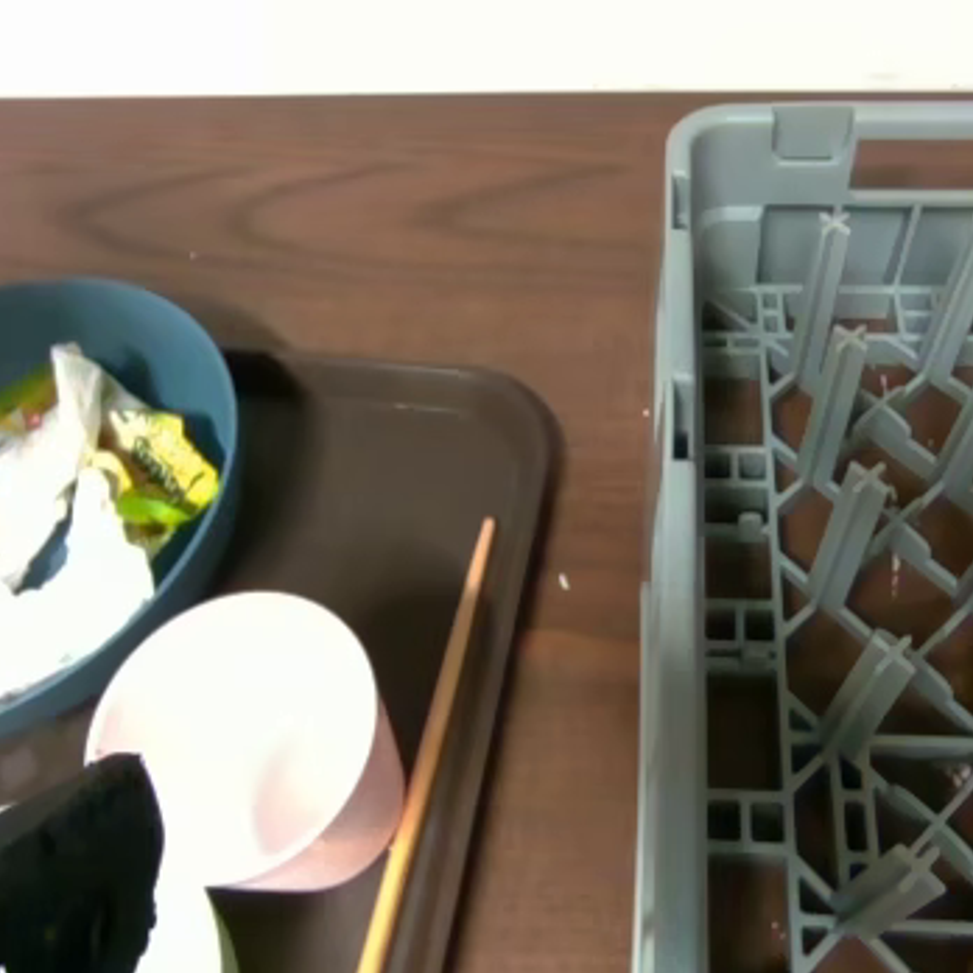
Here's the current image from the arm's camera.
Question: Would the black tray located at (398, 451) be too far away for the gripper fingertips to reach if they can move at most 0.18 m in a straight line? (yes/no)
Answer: Yes

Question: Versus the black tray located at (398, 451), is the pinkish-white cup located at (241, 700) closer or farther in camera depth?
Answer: Closer

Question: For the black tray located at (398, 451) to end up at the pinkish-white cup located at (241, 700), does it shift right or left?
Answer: Left

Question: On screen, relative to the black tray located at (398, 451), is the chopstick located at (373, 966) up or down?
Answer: Down

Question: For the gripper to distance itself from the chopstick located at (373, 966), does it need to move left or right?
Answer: Right

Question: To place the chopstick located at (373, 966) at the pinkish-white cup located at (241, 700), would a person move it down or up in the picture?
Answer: Up

